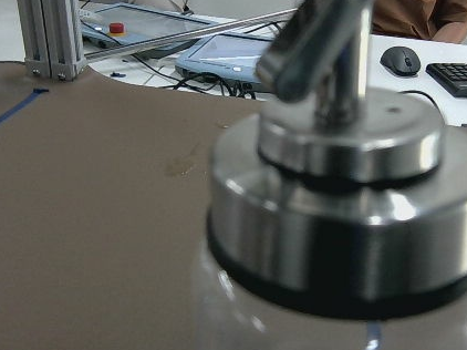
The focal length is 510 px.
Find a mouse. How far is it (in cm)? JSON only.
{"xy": [400, 60], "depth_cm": 104.7}
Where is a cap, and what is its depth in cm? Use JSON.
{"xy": [351, 193], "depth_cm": 19.4}
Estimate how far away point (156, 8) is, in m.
1.349
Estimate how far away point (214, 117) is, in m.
0.587
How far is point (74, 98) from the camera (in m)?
0.600
